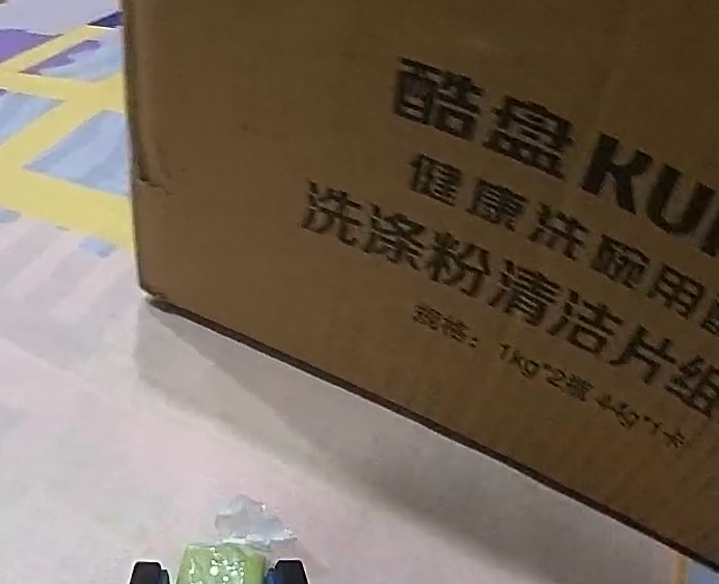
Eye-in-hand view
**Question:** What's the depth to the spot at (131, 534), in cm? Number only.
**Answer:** 13.3

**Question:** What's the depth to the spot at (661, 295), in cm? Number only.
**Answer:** 11.9

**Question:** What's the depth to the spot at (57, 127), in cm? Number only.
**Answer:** 27.3

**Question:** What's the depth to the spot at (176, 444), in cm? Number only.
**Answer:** 15.4

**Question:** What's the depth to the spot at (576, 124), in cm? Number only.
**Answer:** 10.8

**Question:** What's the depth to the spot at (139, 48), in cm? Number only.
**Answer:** 13.3

